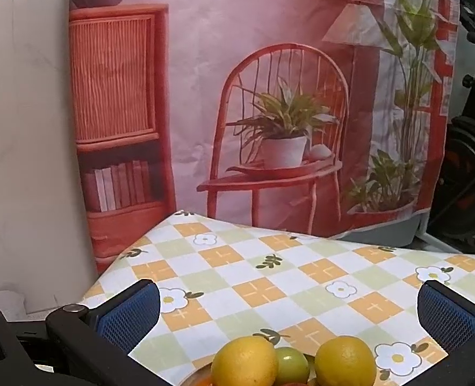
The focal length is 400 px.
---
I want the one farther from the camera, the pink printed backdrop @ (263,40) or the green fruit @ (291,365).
pink printed backdrop
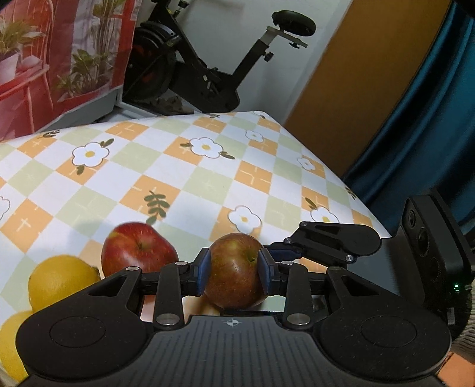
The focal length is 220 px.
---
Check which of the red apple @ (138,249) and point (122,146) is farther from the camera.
point (122,146)
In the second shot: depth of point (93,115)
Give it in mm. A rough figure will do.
894
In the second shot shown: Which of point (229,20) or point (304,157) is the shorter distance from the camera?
point (304,157)
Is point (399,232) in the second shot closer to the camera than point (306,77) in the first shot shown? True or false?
True
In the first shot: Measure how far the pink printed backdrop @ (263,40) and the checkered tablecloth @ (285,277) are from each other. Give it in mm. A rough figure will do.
607
